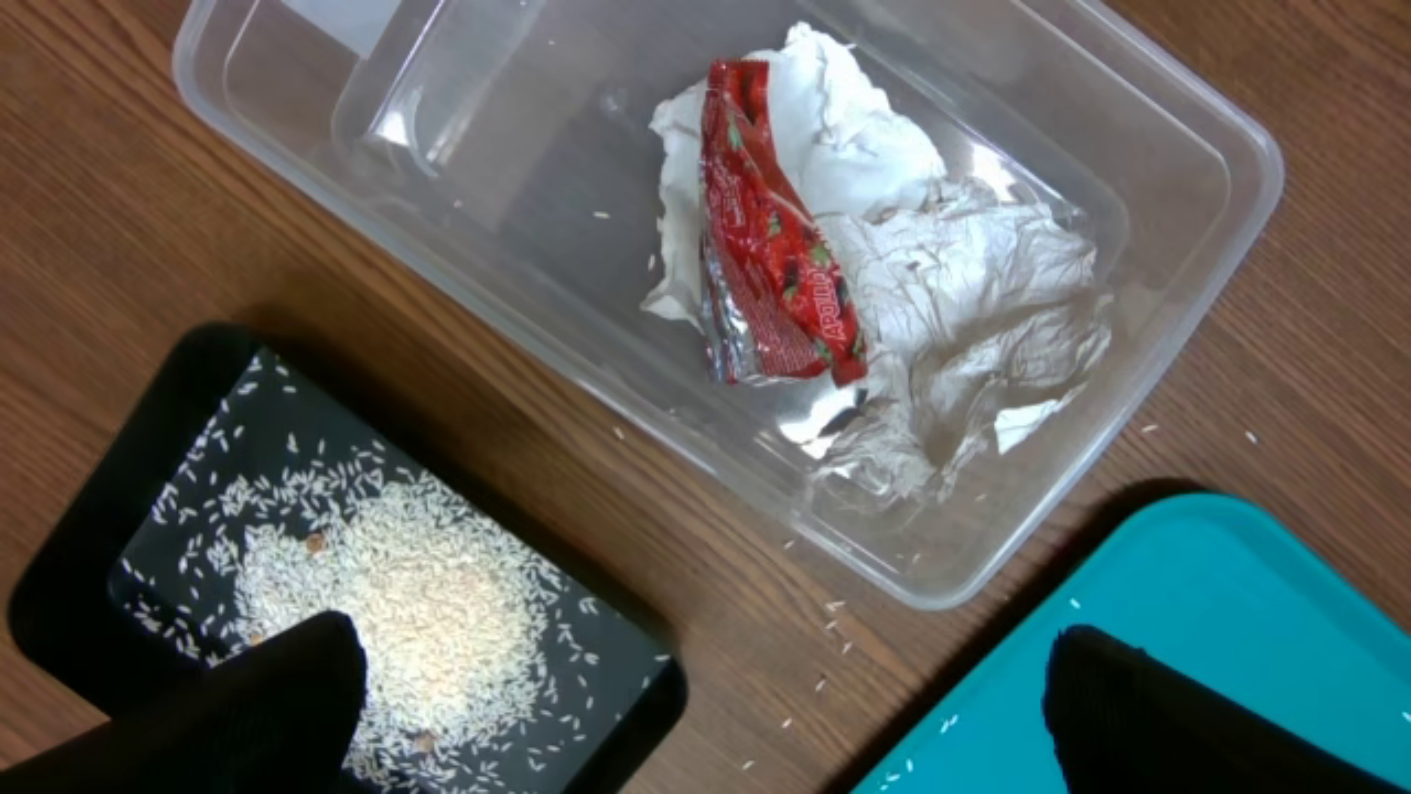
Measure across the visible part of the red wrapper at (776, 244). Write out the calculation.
Real size ≈ 12.2 cm
Edges: (759, 61), (789, 377)
Size in pixels = √((789 - 759)² + (377 - 61)²) = 317 px
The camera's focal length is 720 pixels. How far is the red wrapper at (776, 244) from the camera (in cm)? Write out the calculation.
Depth = focal length × real size / size in pixels = 720 × 12.2 / 317 = 27.7 cm
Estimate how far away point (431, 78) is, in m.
0.319
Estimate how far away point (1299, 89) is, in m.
0.311
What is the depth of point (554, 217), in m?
0.326
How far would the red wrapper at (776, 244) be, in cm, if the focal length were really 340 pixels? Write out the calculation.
Depth = focal length × real size / size in pixels = 340 × 12.2 / 317 = 13.1 cm
